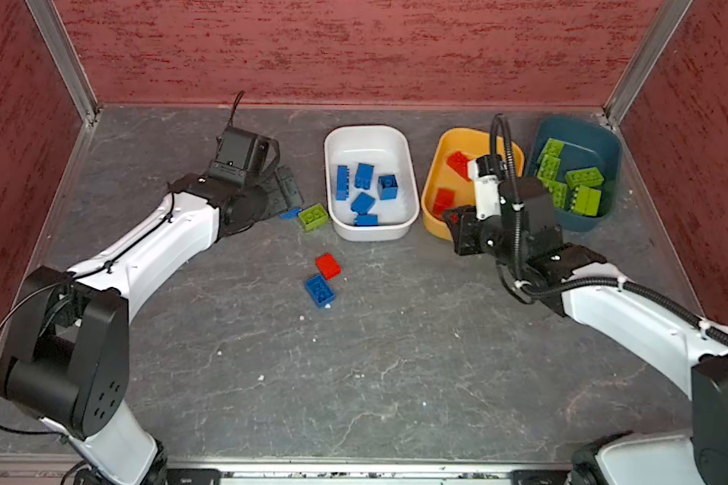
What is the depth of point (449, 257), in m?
1.00
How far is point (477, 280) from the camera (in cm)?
97.5
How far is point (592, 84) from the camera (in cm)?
123.1
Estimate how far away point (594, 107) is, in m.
1.28
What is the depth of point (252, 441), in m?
0.81
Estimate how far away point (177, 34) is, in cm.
111.7
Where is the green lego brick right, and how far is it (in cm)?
(553, 153), 113.6 cm
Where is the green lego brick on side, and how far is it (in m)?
(586, 201), 1.044 m
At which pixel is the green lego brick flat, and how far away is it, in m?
(585, 177), 1.098 m
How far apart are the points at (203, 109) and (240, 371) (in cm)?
59.5
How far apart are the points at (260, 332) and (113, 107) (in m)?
0.64
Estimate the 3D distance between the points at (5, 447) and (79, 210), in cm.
41.7
